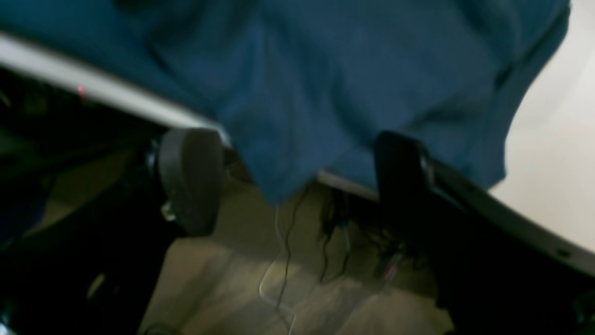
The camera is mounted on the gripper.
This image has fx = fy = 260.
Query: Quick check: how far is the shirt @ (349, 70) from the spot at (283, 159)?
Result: 68 mm
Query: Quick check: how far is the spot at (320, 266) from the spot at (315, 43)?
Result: 1039 mm
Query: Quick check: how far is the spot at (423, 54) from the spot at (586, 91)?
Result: 170 mm
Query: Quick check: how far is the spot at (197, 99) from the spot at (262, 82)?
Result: 38 mm
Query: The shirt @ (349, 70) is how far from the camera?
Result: 155 mm
